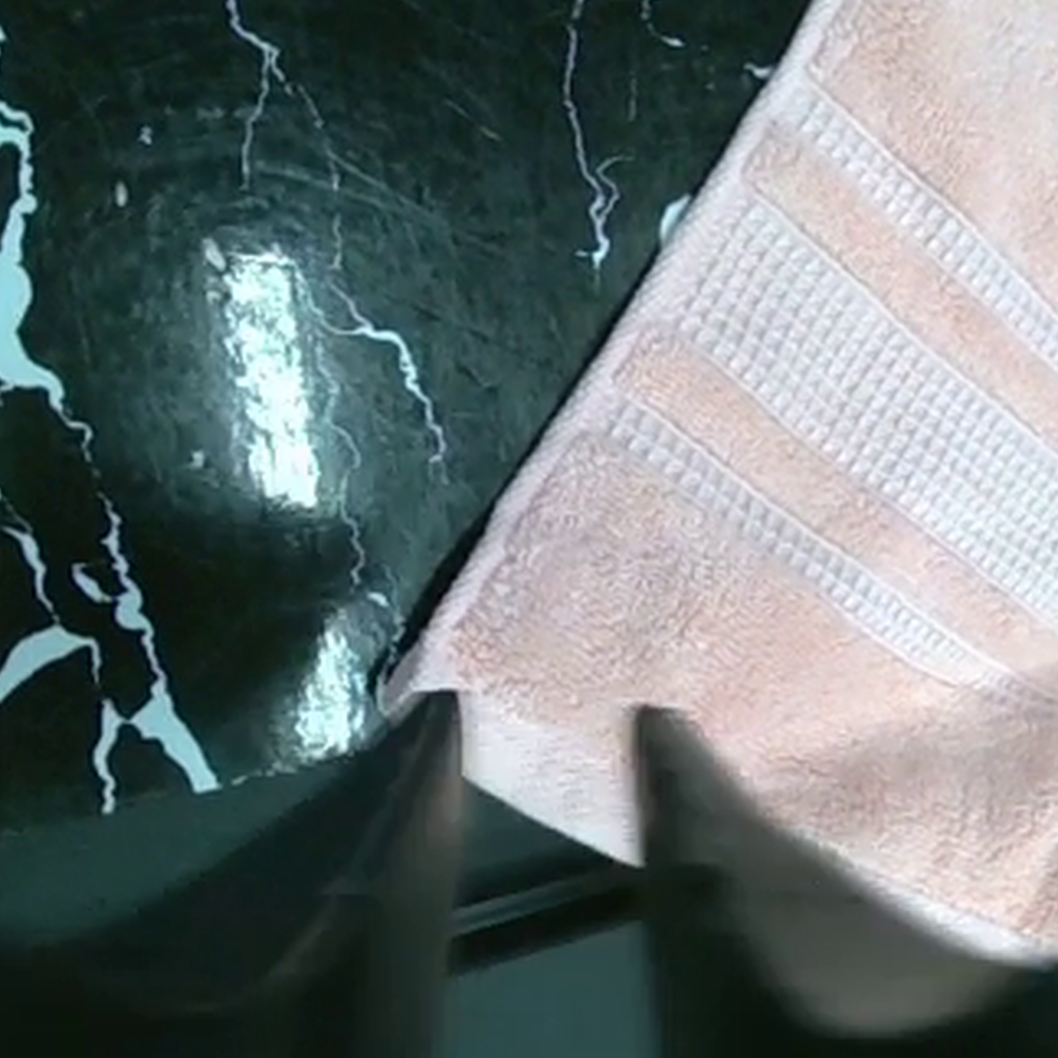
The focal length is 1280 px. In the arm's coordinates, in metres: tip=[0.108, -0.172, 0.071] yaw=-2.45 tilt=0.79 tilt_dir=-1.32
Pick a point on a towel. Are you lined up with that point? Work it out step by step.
Towel: at (1056, 466)
Spot straight below the gripper: (390, 632)
Error right in the image: about 0.138 m
Error up in the image: about 0.024 m
Image right, in the arm's axes = (cos(yaw), sin(yaw)) = (cos(-2.45), sin(-2.45)) = (-0.770, -0.638)
Image up, in the arm's axes = (-sin(yaw), cos(yaw)) = (0.638, -0.770)
Move = error right * image right + error up * image up = 0.138 * (-0.770, -0.638) + 0.024 * (0.638, -0.770) = (-0.091, -0.107) m
Goal = tip + move = (0.108, -0.172) + (-0.091, -0.107) = (0.017, -0.279) m
Length of the move = sqrt((-0.091)^2 + (-0.107)^2) = 0.140 m
Lined up (within 0.02 m)? 0.140 >= 0.02, so no
